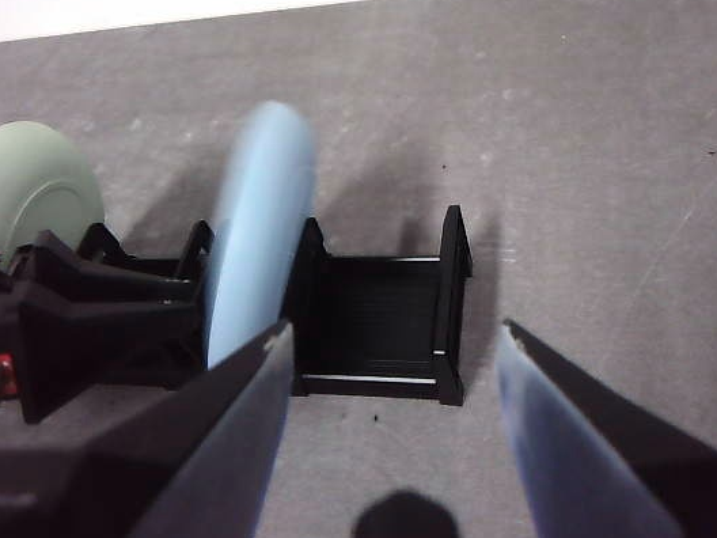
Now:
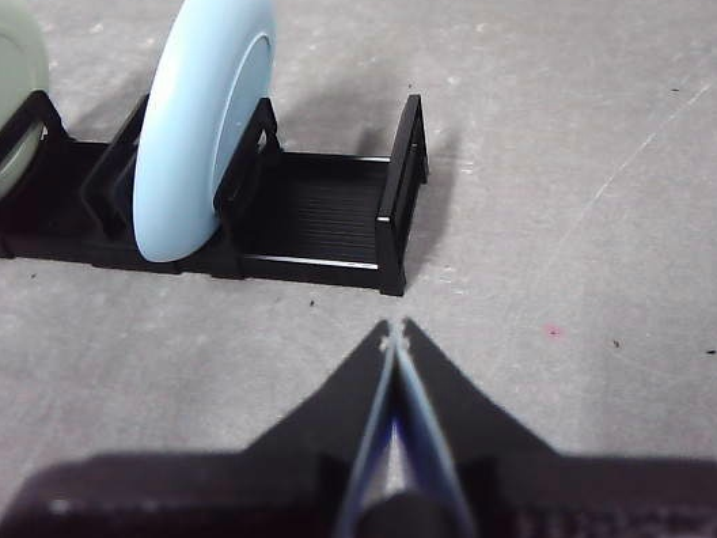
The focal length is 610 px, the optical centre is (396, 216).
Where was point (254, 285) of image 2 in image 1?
[319, 402]
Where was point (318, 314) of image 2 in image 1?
[383, 430]
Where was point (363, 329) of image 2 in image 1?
[428, 444]
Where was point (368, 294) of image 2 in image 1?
[428, 405]
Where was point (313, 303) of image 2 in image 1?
[376, 418]
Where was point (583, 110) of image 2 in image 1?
[620, 183]
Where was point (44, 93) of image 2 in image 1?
[101, 224]
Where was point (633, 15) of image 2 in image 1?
[661, 68]
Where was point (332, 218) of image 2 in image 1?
[384, 323]
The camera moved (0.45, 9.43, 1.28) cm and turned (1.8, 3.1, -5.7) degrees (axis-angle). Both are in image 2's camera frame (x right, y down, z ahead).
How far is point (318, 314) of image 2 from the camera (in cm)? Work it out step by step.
Same point in image 1: (383, 430)
Lens distortion: small
Without the rotation = (383, 430) rotated by (-1.8, -3.1, 5.7) degrees = (327, 449)
Parallax in y = 449 - 314 = 135 px
Pixels from centre = 449 - 216 = 233 px
Depth = (focal length · move down - pixels from centre · move ahead) / parallax = (610 · 9.43 - 233 · 1.28) / 135 = (5752.3 - 298.24) / 135 = 5454.06 / 135 = 40.4 cm
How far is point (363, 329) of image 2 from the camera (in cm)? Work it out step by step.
Same point in image 1: (428, 444)
Lens distortion: small
Without the rotation = (428, 444) rotated by (-1.8, -3.1, 5.7) degrees = (371, 466)
Parallax in y = 466 - 329 = 137 px
Pixels from centre = 466 - 216 = 250 px
Depth = (focal length · move down - pixels from centre · move ahead) / parallax = (610 · 9.43 - 250 · 1.28) / 137 = (5752.3 - 320) / 137 = 5432.3 / 137 = 39.7 cm
